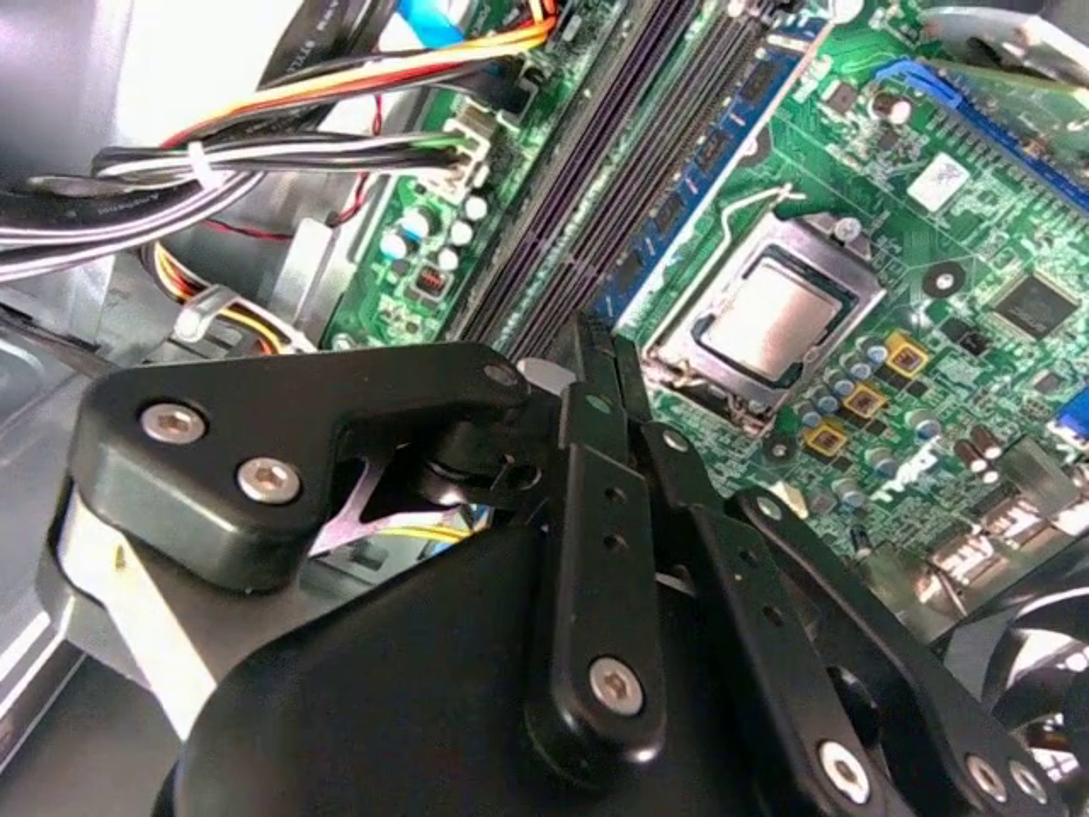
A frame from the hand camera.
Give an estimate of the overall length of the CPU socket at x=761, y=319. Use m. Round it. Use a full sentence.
The real-world length of the CPU socket at x=761, y=319 comes to approximately 0.07 metres.
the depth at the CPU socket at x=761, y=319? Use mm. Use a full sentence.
The distance between the lens and the CPU socket at x=761, y=319 is 206 millimetres.
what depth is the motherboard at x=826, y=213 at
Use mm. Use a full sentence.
Measured from the camera, the motherboard at x=826, y=213 is 191 millimetres away.
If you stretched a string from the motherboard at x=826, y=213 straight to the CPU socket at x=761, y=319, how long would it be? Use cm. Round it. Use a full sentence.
The Euclidean distance from the motherboard at x=826, y=213 to the CPU socket at x=761, y=319 measures 3 centimetres.
